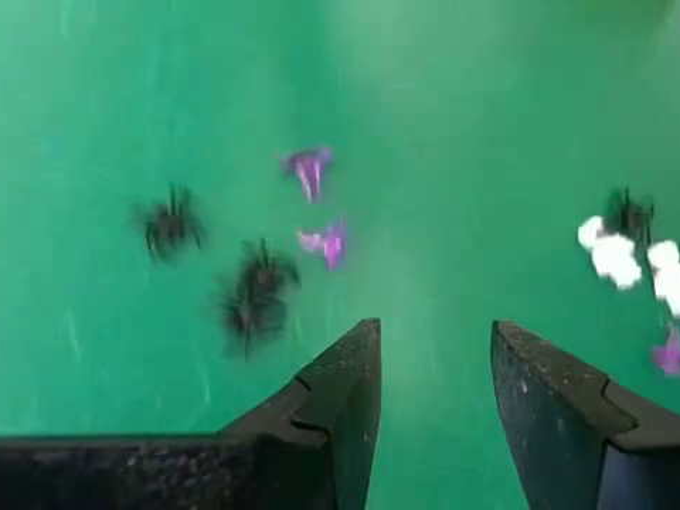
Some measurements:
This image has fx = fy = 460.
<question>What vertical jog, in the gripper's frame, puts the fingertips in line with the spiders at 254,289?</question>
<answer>Down: 0.9 inches.</answer>
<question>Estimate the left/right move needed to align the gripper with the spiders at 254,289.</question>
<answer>Left: 2.8 inches.</answer>
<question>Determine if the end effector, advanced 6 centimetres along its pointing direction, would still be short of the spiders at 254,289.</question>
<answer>Yep.</answer>
